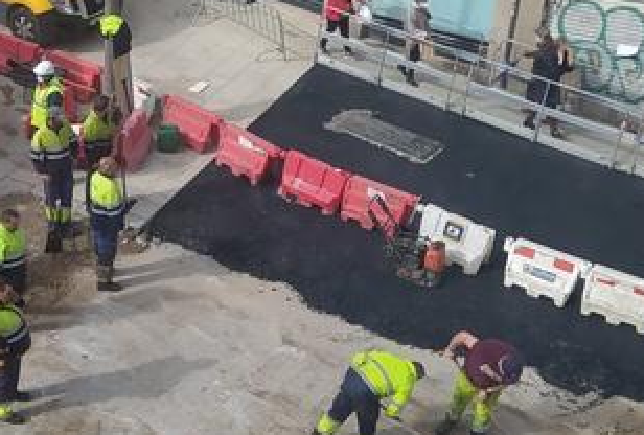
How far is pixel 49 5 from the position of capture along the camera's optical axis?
17.7 metres

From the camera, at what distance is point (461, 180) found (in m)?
16.1

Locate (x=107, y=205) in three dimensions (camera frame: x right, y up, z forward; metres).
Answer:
(-2.34, 0.12, 12.60)

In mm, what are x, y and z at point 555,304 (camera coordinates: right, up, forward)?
(2687, -987, 13901)

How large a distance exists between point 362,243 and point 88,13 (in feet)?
21.4

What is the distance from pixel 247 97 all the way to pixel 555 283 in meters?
6.04

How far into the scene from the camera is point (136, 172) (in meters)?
15.6

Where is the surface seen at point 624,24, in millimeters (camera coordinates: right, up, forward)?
(4593, 2960, 17961)

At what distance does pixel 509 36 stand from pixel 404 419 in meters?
8.52

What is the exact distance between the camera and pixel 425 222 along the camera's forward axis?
14.5m

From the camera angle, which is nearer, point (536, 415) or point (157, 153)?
point (536, 415)

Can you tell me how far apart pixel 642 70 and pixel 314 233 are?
6547 millimetres

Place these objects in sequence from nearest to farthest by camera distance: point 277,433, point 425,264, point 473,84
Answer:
1. point 277,433
2. point 425,264
3. point 473,84

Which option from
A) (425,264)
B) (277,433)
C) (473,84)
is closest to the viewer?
(277,433)

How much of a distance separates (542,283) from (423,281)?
1366 mm

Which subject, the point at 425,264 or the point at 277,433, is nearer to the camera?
the point at 277,433

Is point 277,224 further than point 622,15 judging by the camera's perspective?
No

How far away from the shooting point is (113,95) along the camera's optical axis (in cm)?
1632

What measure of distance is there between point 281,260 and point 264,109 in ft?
12.6

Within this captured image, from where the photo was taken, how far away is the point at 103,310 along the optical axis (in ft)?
42.5

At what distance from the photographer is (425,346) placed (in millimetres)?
13178

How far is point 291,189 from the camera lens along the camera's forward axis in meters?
15.2

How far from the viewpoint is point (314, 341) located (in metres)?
13.0
